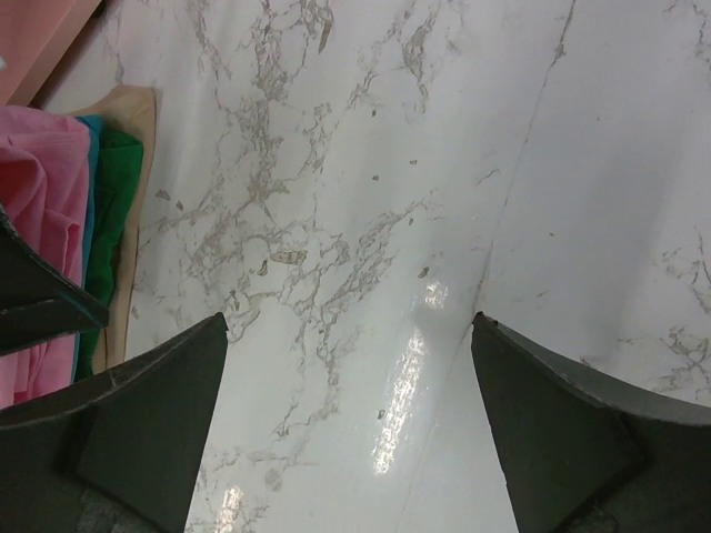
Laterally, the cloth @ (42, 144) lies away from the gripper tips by 7.6 inches left.
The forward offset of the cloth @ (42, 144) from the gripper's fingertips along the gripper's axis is 6.1 inches.
